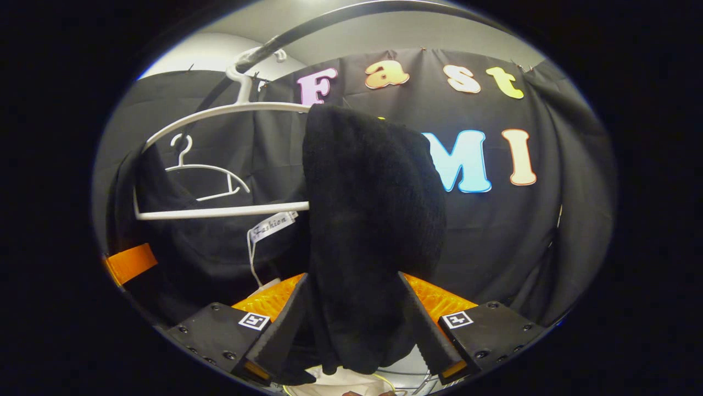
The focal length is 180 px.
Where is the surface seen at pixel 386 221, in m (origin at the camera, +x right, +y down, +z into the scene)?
(0.026, 0.017, 0.134)

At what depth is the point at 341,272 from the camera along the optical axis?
0.429 ft

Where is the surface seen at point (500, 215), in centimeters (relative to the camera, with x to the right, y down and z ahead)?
(67.5, 7.1, 58.8)

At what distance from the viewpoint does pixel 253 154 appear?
98.9cm

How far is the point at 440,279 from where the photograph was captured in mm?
713

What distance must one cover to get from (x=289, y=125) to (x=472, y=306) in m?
1.119

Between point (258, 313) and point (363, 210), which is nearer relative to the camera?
point (258, 313)

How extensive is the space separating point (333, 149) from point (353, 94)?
885 mm

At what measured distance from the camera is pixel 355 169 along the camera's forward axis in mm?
130

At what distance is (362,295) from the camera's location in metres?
0.136

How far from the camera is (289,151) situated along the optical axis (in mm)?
921

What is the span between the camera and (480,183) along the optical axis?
61.4 cm

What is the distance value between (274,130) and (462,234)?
1.208m

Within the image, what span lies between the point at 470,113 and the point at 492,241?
27.25 inches

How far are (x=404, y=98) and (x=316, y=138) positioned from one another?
809 mm

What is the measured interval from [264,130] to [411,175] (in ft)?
3.680

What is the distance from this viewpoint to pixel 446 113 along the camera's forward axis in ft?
2.049

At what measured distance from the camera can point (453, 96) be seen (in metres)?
0.591

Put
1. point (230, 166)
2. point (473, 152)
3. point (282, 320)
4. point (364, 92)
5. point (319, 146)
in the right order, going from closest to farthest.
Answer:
1. point (282, 320)
2. point (319, 146)
3. point (473, 152)
4. point (364, 92)
5. point (230, 166)

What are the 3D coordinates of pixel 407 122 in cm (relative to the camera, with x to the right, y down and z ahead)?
(24.7, -40.7, 69.5)

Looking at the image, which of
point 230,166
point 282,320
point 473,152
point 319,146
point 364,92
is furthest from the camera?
point 230,166

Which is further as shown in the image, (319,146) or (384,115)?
(384,115)
